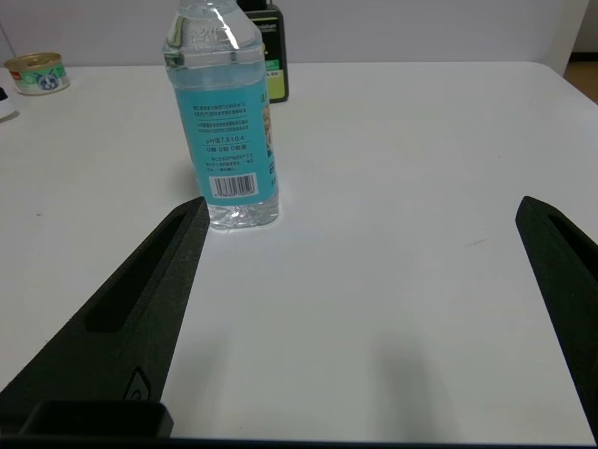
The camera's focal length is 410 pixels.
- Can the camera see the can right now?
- yes
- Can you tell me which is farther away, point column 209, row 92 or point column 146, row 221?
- point column 146, row 221
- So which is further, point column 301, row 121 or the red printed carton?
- I can't answer that: there isn't a red printed carton in the photo.
